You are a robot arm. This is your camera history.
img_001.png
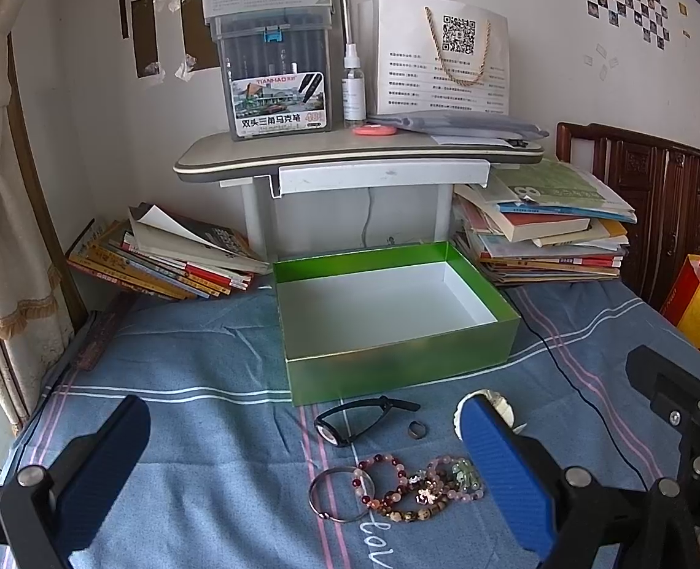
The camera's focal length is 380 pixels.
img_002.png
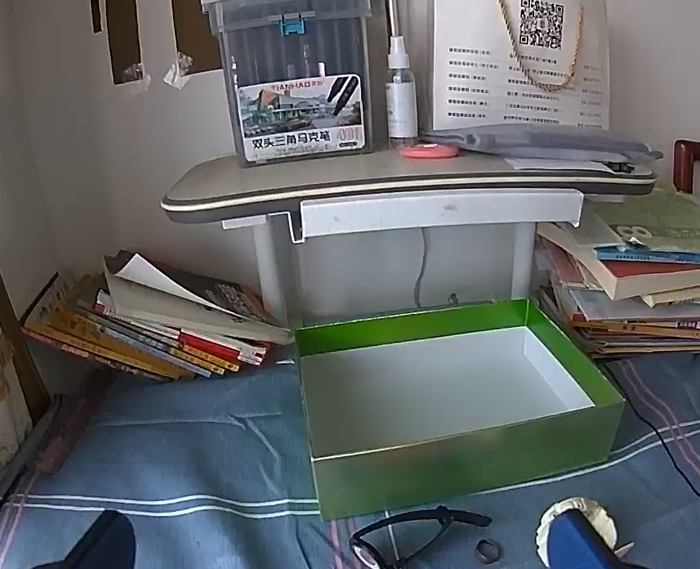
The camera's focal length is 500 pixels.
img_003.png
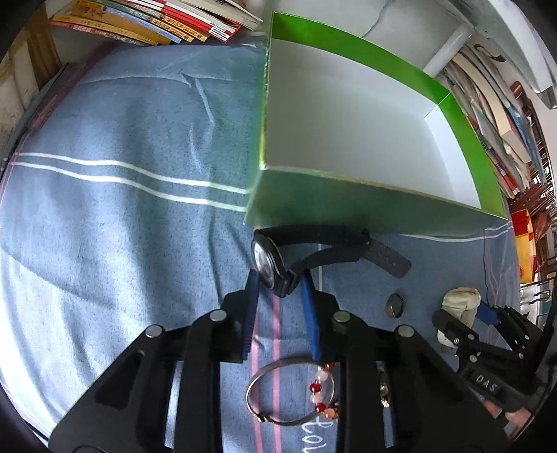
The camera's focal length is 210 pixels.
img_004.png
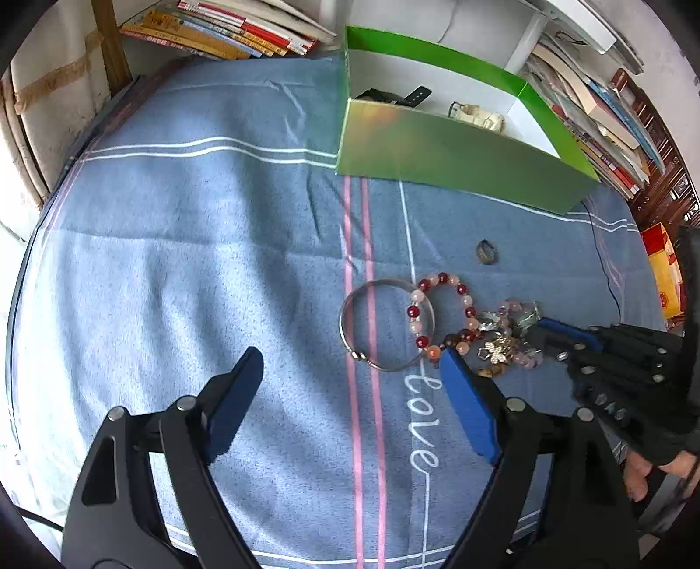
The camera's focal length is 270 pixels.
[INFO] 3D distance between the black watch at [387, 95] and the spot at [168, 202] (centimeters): 21.8
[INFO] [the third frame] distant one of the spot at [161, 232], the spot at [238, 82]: spot at [238, 82]
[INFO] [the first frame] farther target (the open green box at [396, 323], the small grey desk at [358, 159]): open green box
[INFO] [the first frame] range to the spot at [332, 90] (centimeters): 50.4
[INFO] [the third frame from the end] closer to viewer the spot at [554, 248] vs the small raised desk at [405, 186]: small raised desk at [405, 186]
